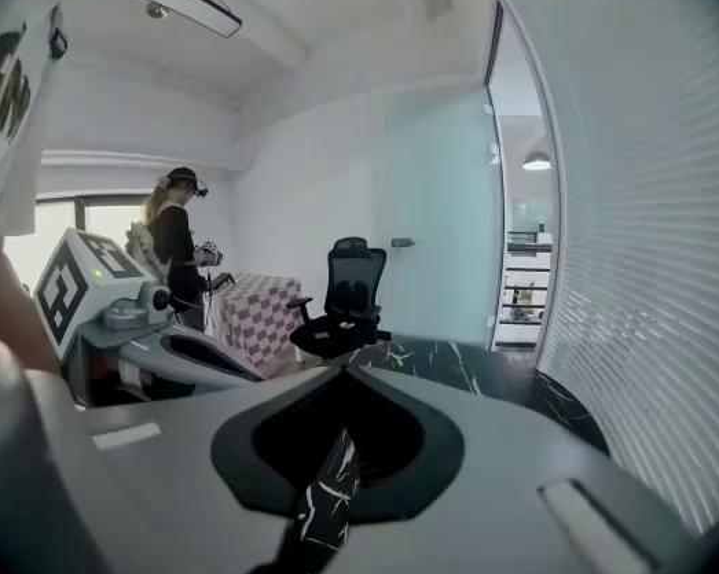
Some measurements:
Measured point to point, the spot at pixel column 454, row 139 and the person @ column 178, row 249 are 2.26 m apart.
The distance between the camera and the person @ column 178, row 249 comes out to 1.00 m.
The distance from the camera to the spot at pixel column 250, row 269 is 2.65 m.
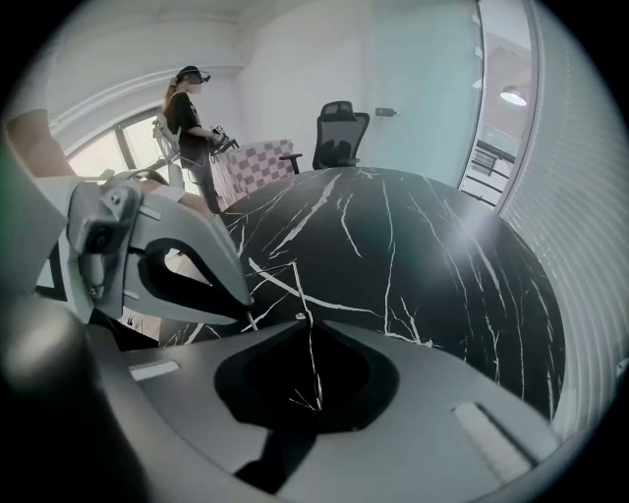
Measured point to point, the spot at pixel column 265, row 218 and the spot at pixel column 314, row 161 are 1.45 m apart.
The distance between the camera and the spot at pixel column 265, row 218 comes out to 0.29 m.
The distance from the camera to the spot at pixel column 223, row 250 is 0.09 m.
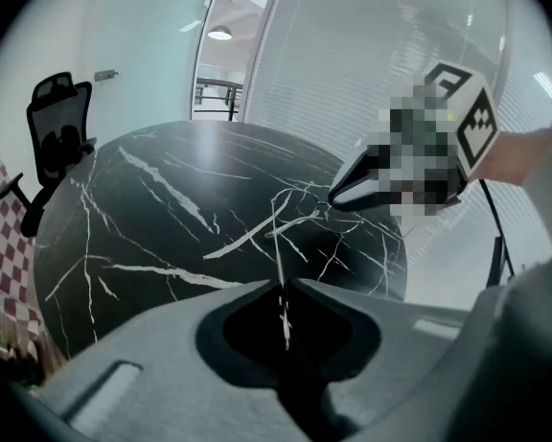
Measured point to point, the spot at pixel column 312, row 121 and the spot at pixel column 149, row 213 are 0.71 m apart.
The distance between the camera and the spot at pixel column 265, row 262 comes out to 0.15 m.
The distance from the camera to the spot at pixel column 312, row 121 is 0.57 m.
